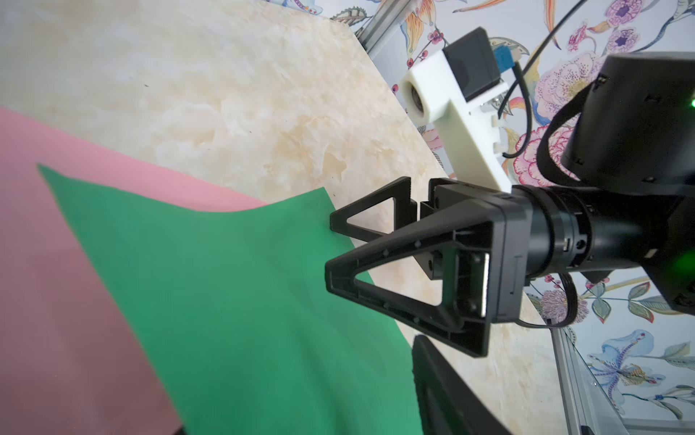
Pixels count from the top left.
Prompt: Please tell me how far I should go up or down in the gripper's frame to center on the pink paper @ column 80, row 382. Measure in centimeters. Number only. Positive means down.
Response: +1.0

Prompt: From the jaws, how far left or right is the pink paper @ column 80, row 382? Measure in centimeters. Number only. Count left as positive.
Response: +10.3

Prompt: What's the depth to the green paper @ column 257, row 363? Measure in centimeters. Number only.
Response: 7.9

